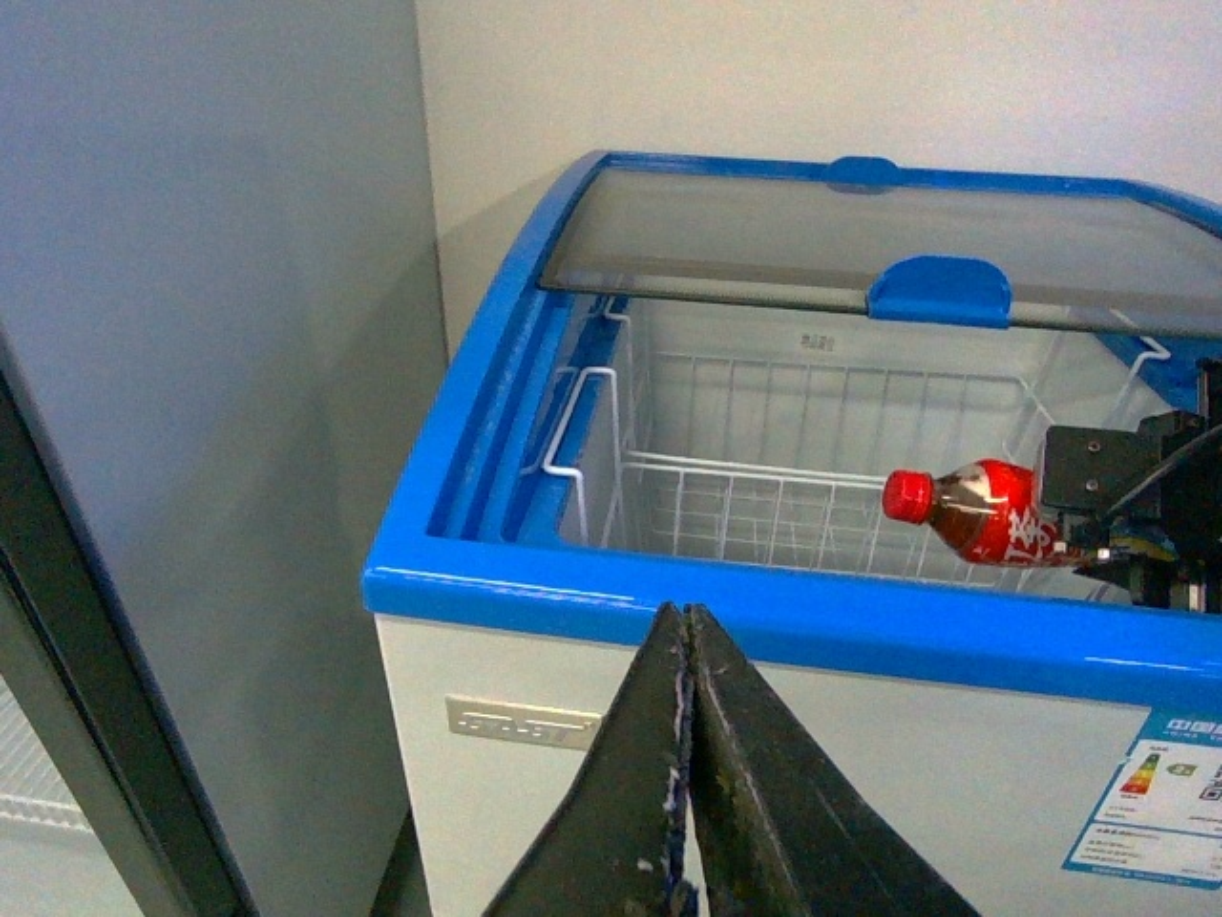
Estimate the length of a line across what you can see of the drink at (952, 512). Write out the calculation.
Real size ≈ 7.7 cm
Endpoints: (884, 512), (1037, 512)
Size in the image = 1037 - 884 = 153 px
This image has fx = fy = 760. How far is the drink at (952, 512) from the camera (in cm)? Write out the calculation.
Distance = focal length * real size / size in the image = 760 * 7.7 / 153 = 38.2 cm
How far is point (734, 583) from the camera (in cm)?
29.6
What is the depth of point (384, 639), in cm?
32.2
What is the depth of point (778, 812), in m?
0.07
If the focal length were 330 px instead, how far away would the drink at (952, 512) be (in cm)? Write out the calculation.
Distance = focal length * real size / size in the image = 330 * 7.7 / 153 = 16.6 cm
